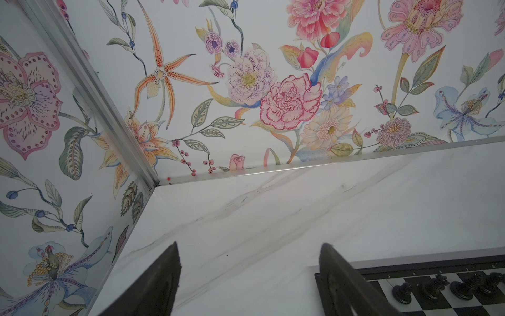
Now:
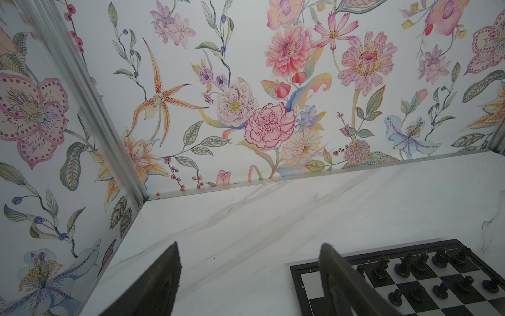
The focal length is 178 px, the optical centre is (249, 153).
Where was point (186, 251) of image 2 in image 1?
[196, 246]
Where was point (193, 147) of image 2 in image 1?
[202, 129]
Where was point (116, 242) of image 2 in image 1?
[129, 228]
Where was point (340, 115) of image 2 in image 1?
[378, 88]
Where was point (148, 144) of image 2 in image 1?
[153, 126]
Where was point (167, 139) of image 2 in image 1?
[173, 120]
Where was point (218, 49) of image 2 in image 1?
[228, 6]
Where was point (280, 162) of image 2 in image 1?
[301, 145]
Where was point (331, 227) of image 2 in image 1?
[363, 226]
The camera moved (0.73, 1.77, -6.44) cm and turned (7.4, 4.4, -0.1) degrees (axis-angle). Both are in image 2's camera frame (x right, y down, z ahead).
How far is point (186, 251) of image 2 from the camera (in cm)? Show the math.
Match in image 1: (196, 246)
Lens distortion: small, but non-square pixels can throw off triangulation
Depth by eye ≈ 39.6 cm
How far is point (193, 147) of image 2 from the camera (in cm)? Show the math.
Match in image 1: (202, 129)
Lens distortion: small
Corrected for the turn = (202, 129) rotated by (-7.4, -4.4, 0.1) degrees = (188, 152)
Disparity in x = 188 − 193 = -5 px, too small to triangulate
Depth by eye ≈ 54.3 cm
